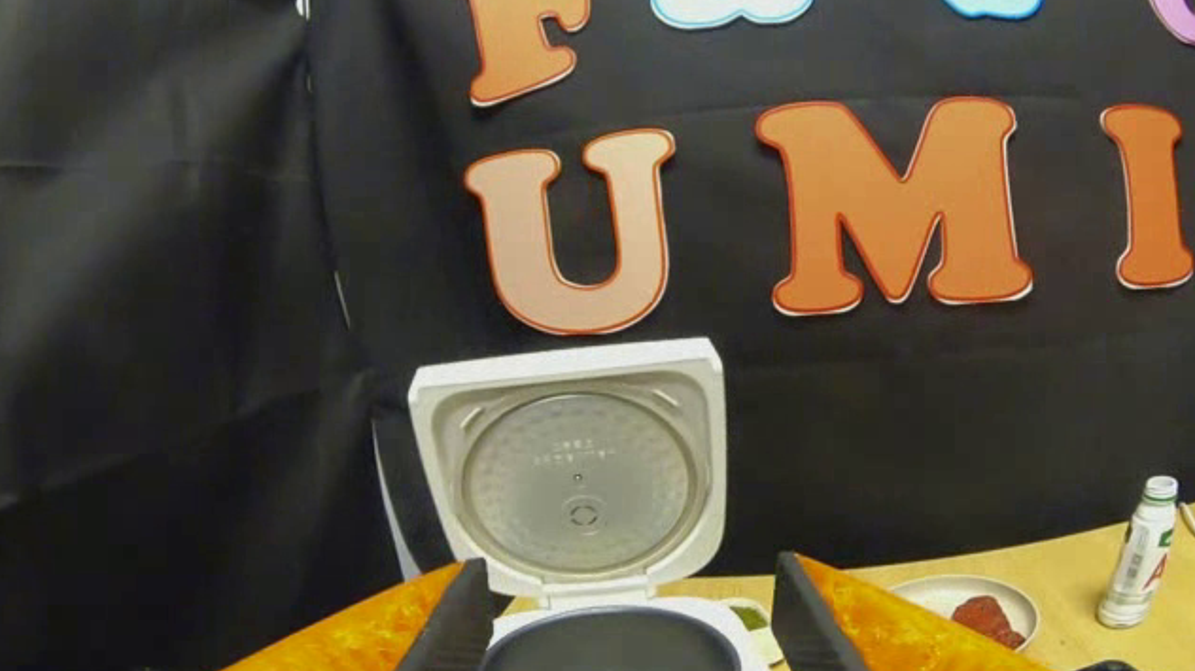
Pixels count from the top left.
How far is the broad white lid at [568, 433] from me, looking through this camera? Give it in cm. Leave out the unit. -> 45.2
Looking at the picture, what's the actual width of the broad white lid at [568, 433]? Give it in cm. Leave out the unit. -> 23.6
